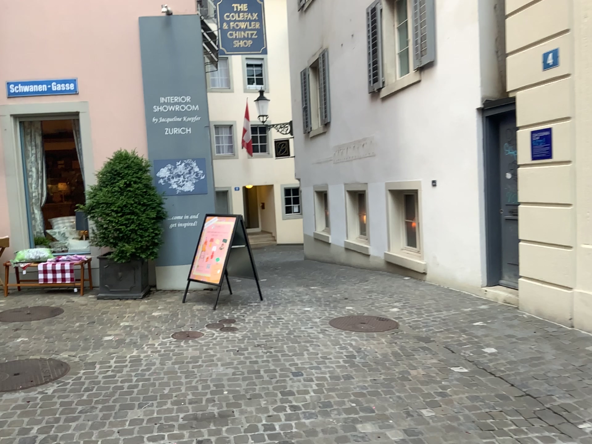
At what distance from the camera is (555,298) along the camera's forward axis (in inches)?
181

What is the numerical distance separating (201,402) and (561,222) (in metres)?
3.55

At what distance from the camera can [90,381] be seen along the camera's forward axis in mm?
3395

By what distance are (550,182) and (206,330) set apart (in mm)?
3585

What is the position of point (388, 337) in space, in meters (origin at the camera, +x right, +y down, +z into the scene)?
(0.87, 1.03, 4.42)

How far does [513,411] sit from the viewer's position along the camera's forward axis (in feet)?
9.73

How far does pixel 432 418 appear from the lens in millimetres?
2869

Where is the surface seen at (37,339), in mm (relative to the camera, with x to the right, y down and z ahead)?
(-2270, 1052, 4414)

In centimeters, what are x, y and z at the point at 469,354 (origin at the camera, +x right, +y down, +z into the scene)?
(142, 105, 393)

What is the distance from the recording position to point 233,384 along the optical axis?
335 cm

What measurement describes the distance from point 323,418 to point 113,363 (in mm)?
1792

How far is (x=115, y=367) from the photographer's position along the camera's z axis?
3.67 metres

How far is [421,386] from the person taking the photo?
3320 millimetres

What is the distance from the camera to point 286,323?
489cm

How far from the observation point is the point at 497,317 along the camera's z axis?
4.95 m
